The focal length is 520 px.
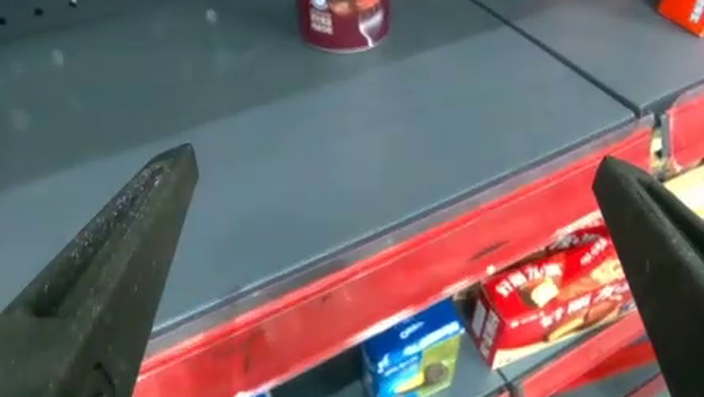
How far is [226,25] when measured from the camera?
383 mm

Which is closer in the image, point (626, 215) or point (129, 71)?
point (626, 215)

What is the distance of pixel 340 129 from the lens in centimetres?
30.3

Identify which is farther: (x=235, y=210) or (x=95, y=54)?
(x=95, y=54)

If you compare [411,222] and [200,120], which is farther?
[200,120]

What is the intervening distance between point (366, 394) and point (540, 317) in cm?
21.0

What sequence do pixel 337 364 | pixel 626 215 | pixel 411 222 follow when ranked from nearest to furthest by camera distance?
pixel 626 215 → pixel 411 222 → pixel 337 364

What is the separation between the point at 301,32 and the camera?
0.365m

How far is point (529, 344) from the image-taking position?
0.600 metres

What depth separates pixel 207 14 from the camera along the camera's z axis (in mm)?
394

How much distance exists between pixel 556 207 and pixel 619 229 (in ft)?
0.582

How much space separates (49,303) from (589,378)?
1.064 meters

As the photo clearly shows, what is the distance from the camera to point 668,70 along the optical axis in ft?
1.092

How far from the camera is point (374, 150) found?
28.9 cm

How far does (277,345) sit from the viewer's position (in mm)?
236

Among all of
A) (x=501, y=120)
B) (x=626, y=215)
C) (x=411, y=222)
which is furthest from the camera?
(x=501, y=120)

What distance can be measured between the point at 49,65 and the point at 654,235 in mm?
382

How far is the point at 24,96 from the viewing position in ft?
1.094

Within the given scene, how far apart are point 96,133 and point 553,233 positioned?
270mm

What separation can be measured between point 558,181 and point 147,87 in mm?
258

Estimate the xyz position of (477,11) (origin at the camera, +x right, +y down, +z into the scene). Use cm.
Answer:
(9.3, -13.9, 38.7)

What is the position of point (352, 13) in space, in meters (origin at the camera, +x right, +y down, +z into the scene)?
(-0.001, -0.118, 0.333)

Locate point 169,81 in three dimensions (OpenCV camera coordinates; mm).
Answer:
(-120, -77, 340)
